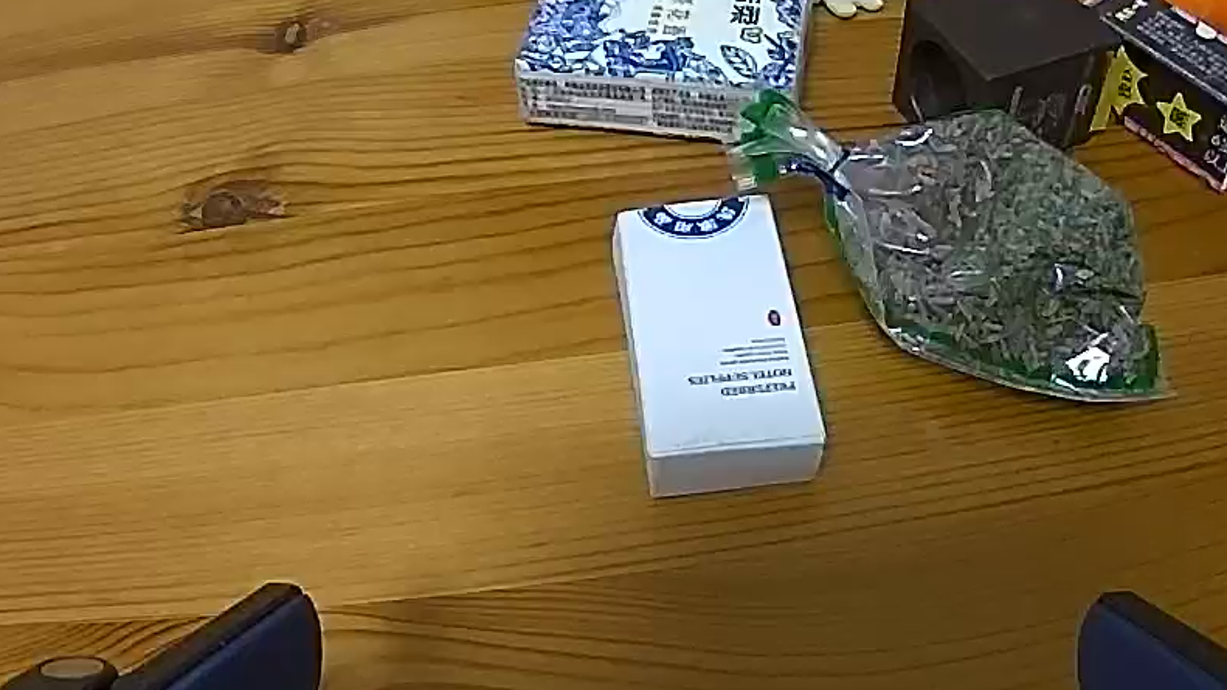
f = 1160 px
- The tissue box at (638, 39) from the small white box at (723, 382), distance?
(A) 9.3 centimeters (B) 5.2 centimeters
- A
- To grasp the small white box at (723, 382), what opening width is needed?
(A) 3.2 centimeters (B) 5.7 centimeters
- A
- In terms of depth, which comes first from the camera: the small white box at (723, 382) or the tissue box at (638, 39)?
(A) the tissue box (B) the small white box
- B
